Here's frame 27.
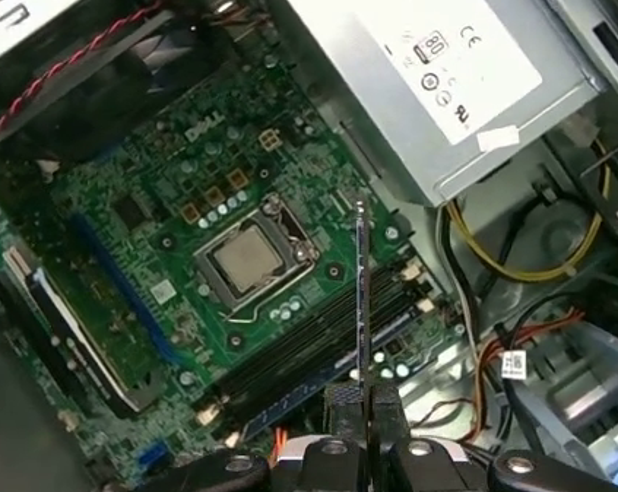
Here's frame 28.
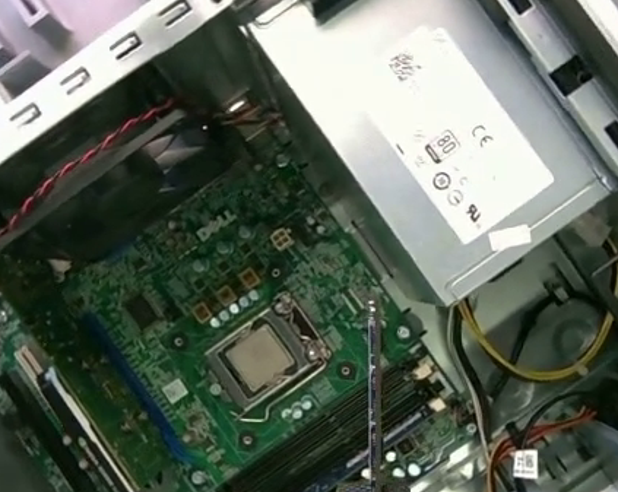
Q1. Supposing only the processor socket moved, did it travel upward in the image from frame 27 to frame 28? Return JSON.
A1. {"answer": "no"}

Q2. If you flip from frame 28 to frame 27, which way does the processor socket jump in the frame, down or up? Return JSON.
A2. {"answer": "up"}

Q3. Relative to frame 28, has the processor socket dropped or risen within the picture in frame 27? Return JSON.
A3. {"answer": "risen"}

